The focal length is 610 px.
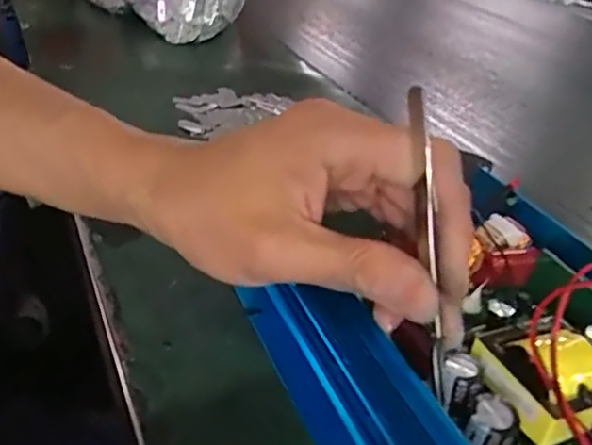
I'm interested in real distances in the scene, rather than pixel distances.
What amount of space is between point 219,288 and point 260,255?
0.113m

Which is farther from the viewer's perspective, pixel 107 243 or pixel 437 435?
pixel 107 243

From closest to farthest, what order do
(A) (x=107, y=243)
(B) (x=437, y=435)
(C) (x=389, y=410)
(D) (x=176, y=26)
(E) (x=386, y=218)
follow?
(B) (x=437, y=435) → (C) (x=389, y=410) → (E) (x=386, y=218) → (A) (x=107, y=243) → (D) (x=176, y=26)

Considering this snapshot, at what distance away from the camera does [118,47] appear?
72.8 cm

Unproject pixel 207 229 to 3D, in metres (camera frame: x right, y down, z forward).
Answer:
(-0.032, 0.003, 0.222)

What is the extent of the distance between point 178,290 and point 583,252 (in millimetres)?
200

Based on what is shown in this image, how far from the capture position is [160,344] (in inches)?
11.12

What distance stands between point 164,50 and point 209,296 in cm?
43.2

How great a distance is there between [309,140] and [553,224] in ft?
0.513

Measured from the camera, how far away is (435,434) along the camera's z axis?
0.620 ft

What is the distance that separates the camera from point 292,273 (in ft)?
0.699

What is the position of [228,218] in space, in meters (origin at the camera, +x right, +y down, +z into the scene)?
(-0.024, -0.002, 0.217)

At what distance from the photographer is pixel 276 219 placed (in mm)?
214

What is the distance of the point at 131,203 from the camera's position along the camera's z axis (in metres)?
0.249

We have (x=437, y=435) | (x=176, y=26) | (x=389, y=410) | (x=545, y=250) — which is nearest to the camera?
(x=437, y=435)

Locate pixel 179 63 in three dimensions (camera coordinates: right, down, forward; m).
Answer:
(-0.128, -0.174, 0.666)

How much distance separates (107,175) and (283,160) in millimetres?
84

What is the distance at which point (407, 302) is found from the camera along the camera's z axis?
200mm

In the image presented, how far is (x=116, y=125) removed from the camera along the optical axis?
0.865ft

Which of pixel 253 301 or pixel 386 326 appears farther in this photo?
pixel 253 301

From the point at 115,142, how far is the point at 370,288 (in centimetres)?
12.5

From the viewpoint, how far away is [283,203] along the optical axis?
21.5 centimetres

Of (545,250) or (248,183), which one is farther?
(545,250)
